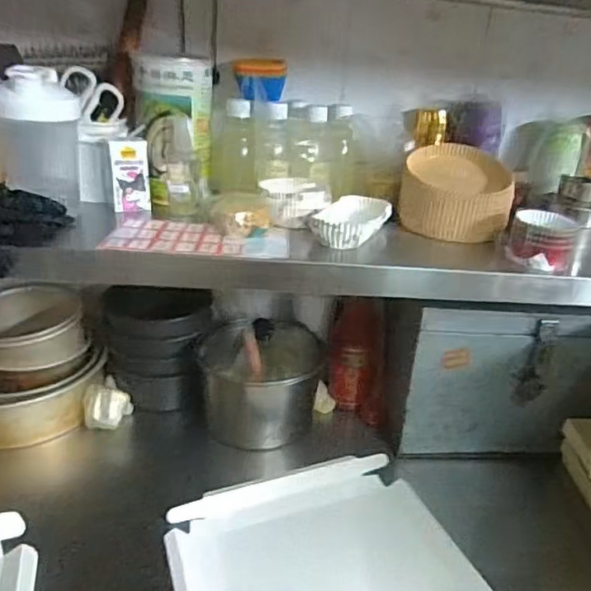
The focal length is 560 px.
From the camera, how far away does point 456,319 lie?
72.8 centimetres

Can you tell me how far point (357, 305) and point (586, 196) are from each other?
0.36m

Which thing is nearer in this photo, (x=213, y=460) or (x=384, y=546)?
(x=384, y=546)

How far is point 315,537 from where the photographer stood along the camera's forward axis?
68.2 centimetres

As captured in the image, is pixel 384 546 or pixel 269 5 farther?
pixel 269 5

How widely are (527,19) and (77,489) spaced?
0.95 meters

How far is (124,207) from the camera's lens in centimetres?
75.6

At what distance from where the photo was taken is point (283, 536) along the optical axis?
680 mm

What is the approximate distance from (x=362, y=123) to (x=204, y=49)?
0.782 ft

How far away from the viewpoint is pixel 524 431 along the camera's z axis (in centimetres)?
78.9

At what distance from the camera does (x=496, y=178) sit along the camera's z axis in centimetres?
76.0

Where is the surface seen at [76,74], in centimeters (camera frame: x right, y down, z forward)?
(-25.8, -26.2, 72.3)

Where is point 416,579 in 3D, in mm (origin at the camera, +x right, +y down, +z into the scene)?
(141, 329, 620)

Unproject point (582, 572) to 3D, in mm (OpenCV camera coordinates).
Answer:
(373, 360, 678)

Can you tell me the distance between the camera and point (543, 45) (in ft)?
2.70

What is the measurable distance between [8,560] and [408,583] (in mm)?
440

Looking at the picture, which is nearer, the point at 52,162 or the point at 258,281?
the point at 52,162

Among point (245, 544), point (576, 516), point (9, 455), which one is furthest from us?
point (9, 455)

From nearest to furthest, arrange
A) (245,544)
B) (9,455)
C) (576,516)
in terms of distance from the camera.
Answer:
(245,544)
(576,516)
(9,455)

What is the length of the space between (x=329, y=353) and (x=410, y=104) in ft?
1.31

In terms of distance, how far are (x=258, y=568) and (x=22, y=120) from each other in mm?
563

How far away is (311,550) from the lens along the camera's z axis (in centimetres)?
66.5

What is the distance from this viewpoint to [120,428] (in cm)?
88.8
